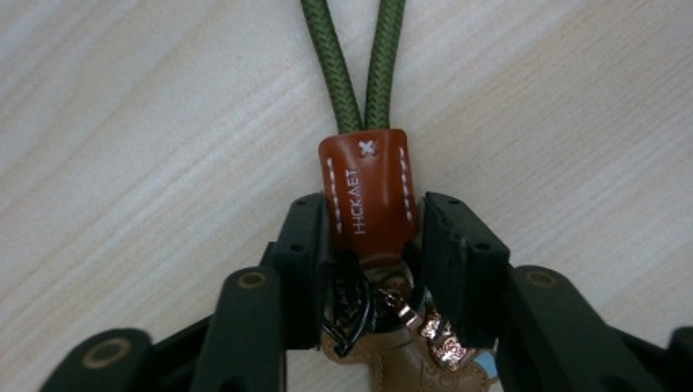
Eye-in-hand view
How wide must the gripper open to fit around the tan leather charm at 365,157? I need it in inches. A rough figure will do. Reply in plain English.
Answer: The tan leather charm at 365,157 measures 1 in across.
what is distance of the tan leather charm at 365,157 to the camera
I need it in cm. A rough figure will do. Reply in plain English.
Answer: The distance from the camera to the tan leather charm at 365,157 is 10 cm.
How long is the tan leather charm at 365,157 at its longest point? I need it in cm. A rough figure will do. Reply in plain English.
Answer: Along its longest axis, the tan leather charm at 365,157 measures 4 cm.
